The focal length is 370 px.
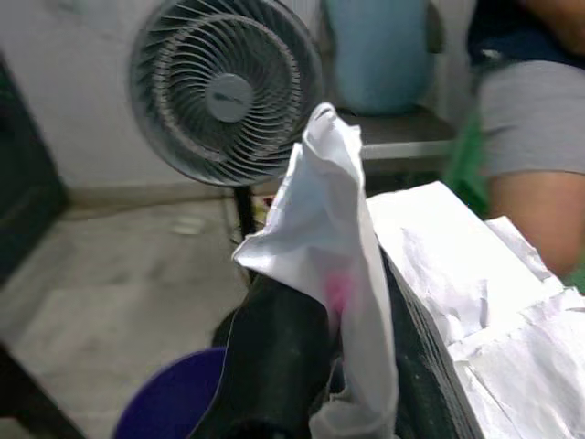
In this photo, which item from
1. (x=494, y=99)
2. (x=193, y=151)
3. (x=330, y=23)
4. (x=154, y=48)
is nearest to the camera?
(x=154, y=48)

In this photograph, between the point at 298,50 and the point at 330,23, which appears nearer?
the point at 298,50

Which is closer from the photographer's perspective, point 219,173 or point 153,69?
point 153,69

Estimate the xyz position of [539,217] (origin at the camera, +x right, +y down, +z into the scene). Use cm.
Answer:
(34.7, 0.1, 52.1)

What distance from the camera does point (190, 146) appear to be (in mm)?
518

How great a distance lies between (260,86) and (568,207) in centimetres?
45.3

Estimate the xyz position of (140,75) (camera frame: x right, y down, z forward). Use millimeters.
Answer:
(-190, -176, 462)

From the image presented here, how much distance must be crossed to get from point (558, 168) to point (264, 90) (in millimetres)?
424

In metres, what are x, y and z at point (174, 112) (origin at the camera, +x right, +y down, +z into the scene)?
(-0.159, -0.138, 0.497)

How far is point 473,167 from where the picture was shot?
2.824ft

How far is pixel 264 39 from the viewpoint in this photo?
0.476m

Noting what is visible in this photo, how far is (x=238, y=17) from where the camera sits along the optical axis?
461 mm

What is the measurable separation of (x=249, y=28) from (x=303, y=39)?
0.069 m

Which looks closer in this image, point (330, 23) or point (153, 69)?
point (153, 69)

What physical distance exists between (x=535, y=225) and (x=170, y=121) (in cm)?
52.6

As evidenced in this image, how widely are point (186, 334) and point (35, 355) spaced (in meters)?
0.375

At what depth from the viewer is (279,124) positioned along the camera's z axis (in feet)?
1.670

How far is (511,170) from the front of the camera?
1.848 feet

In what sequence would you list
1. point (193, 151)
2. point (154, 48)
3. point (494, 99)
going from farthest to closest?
point (494, 99) > point (193, 151) > point (154, 48)

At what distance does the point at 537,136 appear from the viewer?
1.784 feet

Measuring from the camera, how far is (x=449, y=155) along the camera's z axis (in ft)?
3.277

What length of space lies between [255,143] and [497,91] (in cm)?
41.8

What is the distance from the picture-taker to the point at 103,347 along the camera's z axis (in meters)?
0.943
